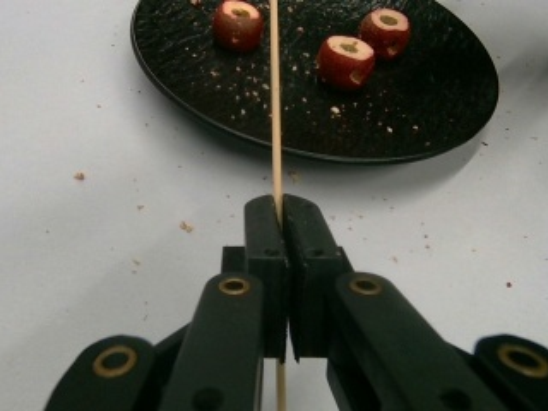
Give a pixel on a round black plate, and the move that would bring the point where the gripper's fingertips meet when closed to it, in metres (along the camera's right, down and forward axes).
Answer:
(406, 120), offset (0.068, -0.051, 0.082)

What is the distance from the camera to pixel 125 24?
233 millimetres

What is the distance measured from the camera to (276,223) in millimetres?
92

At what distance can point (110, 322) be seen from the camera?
12.5 cm

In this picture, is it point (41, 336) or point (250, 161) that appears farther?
point (250, 161)

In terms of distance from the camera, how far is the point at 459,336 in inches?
5.71

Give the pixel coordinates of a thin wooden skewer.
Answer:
(274,103)

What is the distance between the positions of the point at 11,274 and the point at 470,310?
0.578 feet

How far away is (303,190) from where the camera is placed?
6.91 inches

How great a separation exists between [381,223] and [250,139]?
0.228 ft

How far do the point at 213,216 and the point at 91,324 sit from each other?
0.206ft

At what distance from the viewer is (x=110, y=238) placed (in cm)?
14.4

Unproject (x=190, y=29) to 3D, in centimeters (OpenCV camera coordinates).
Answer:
(-4.9, -10.4, 21.5)

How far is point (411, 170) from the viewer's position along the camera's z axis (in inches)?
7.71

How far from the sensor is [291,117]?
7.37 inches

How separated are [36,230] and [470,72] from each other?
0.788 feet

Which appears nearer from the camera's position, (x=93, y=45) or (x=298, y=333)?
(x=298, y=333)

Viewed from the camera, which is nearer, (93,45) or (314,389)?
(314,389)

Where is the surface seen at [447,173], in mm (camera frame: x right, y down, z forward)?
(88, -16, 198)
